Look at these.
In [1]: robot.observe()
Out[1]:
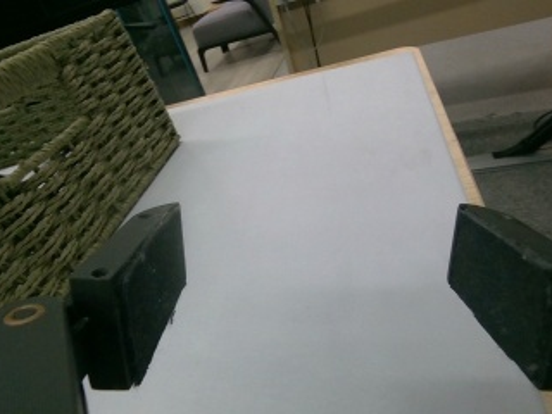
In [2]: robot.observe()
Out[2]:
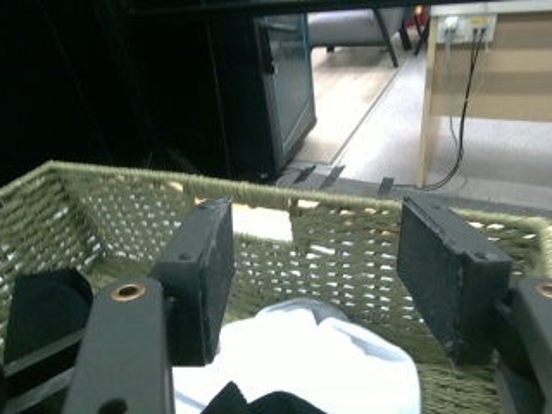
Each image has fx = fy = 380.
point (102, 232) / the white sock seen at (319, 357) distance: 24.9 cm
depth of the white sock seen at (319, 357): 24.7 cm
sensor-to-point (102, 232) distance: 37.4 cm
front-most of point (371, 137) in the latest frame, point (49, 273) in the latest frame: Point (49, 273) in the latest frame
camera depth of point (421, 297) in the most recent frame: 9.1 cm
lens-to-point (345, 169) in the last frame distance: 177.0 cm
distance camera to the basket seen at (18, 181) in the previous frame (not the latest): 21.0 cm
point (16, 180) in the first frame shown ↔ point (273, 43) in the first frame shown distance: 341.1 cm
